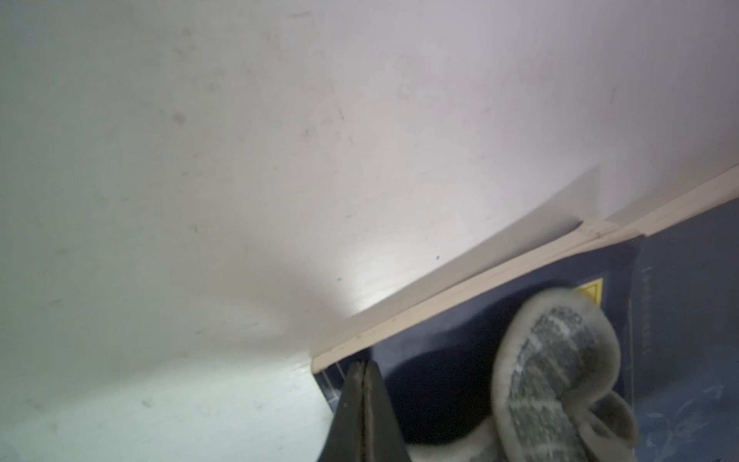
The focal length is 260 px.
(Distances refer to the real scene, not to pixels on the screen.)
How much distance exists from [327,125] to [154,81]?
0.04 m

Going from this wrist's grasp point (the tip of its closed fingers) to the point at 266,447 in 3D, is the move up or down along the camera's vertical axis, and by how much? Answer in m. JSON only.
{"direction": "down", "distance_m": 0.031}

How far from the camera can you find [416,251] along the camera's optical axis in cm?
9.6

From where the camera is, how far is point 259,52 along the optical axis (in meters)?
0.07

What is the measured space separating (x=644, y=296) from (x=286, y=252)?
16.3 cm

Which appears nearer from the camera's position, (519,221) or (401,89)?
(401,89)

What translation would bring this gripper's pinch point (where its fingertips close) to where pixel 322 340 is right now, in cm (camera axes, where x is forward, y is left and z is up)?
(0.2, 1.7, 1.1)

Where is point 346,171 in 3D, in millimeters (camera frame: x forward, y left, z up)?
(83, 6, 17)

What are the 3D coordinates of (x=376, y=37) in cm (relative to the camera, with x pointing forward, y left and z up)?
(7.5, -0.3, 5.2)

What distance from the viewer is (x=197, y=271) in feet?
0.27

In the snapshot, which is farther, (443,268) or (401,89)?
(443,268)

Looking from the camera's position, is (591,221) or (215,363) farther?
(591,221)

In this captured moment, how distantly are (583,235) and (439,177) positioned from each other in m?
0.07

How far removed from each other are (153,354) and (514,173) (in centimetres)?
13.8

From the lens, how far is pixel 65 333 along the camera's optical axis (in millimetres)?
77

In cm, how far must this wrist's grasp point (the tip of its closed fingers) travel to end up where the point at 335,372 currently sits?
1.2

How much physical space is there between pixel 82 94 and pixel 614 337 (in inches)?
7.69

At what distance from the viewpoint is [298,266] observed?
88 mm

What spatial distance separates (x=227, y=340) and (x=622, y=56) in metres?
0.17

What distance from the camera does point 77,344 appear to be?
78 mm

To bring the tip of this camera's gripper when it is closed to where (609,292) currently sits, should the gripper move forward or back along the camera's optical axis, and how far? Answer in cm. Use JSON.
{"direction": "forward", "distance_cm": 2.0}

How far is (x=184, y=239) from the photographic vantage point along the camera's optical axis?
0.255 feet

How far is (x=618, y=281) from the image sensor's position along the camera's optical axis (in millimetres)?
115

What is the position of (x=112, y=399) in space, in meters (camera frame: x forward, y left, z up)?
(0.085, 0.084, -0.053)

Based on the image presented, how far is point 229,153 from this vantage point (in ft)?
0.24
